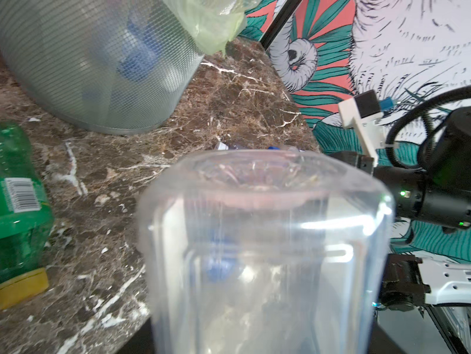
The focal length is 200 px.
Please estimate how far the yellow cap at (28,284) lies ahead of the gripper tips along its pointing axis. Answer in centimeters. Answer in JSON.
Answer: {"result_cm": 4.9}
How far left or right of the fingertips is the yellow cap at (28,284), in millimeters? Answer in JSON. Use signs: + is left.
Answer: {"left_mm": 189}
